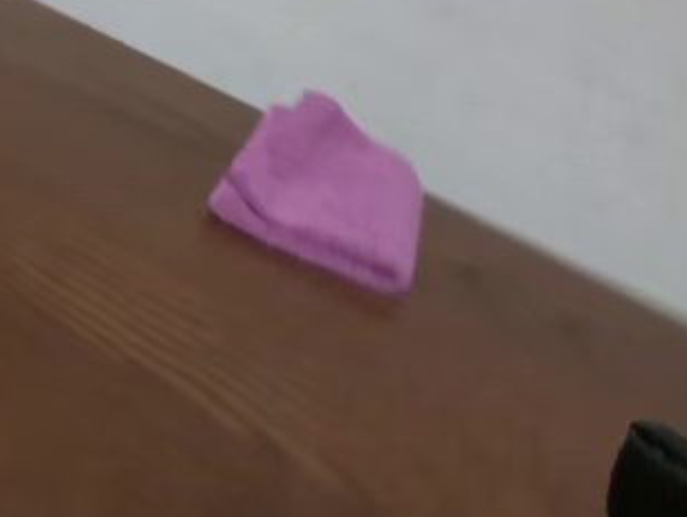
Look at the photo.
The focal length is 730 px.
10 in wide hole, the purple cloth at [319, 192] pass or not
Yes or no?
Yes.

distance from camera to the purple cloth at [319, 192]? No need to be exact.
21 in.

